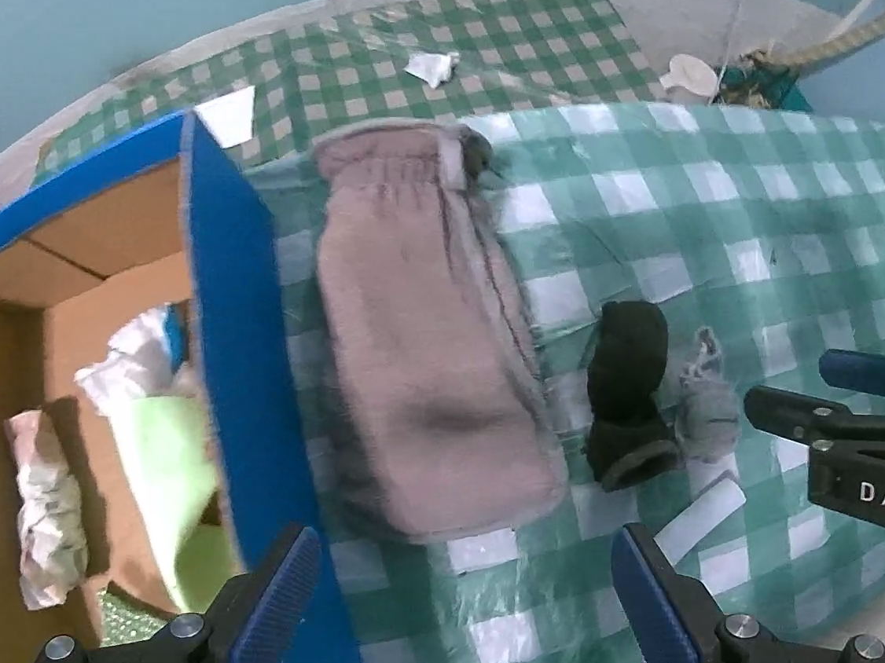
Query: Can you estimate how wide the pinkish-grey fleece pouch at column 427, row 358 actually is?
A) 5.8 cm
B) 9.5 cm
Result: B) 9.5 cm
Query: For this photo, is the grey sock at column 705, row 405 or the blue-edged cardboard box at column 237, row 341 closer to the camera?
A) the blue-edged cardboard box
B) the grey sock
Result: A) the blue-edged cardboard box
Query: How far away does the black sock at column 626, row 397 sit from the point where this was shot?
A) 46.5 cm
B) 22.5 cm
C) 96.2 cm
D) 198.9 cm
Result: B) 22.5 cm
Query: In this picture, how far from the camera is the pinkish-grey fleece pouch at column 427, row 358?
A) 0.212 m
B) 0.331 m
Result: A) 0.212 m
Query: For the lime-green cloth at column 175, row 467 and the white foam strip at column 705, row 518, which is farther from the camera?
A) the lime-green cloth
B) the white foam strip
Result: B) the white foam strip
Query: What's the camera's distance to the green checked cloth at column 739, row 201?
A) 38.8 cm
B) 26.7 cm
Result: B) 26.7 cm
